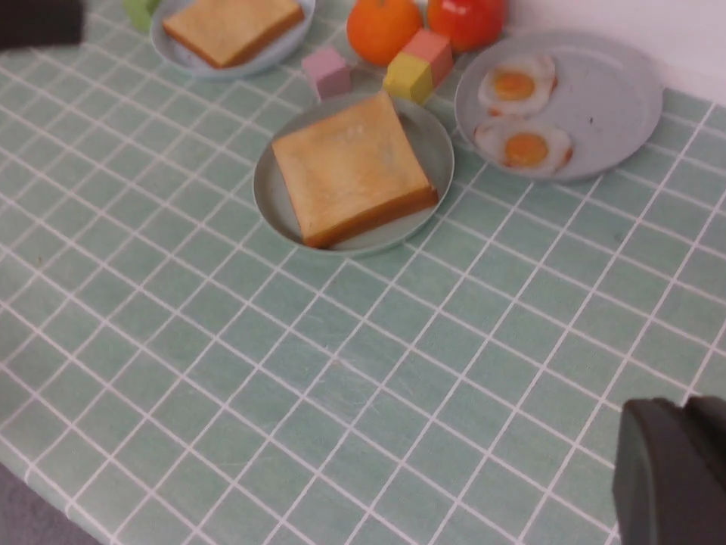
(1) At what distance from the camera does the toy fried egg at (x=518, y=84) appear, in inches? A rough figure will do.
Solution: 26
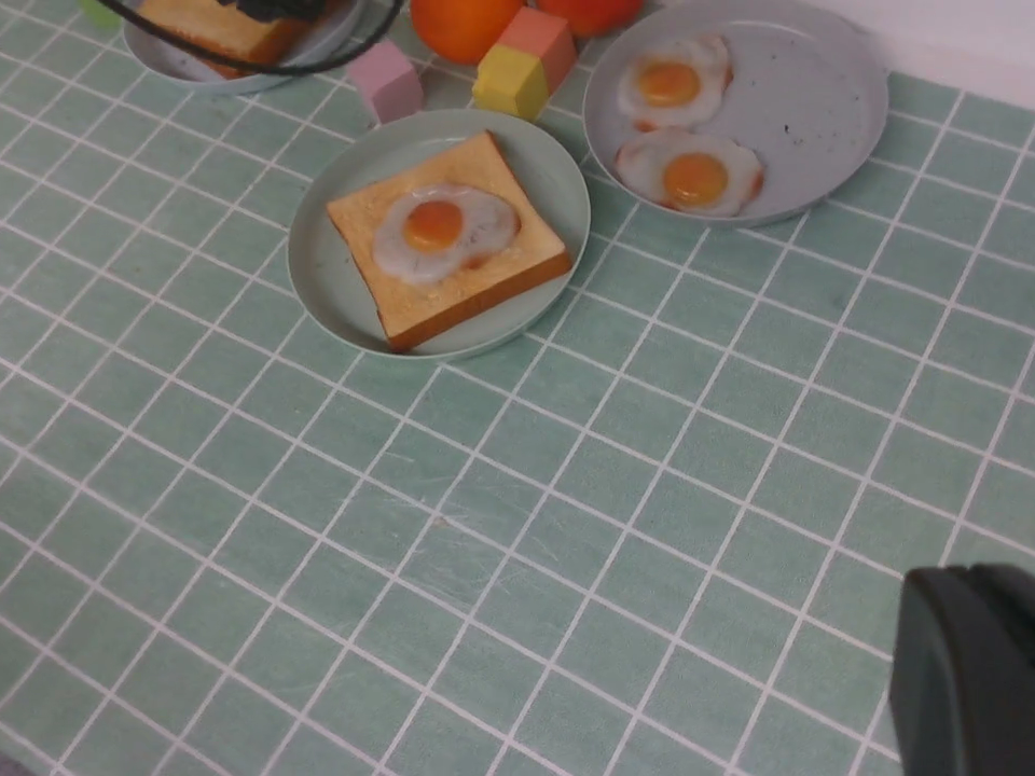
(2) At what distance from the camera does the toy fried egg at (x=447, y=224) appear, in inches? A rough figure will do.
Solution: 23
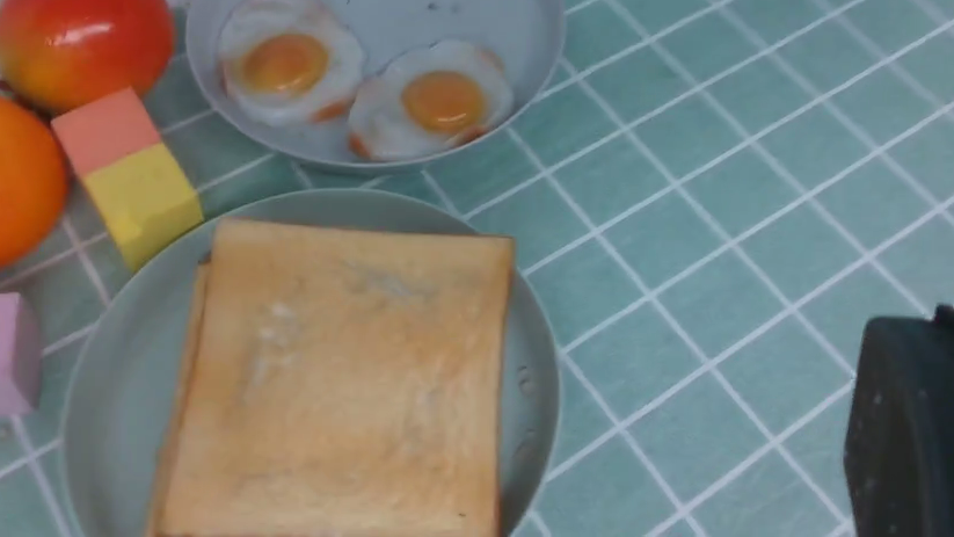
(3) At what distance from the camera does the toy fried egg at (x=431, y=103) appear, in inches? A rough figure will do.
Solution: 20
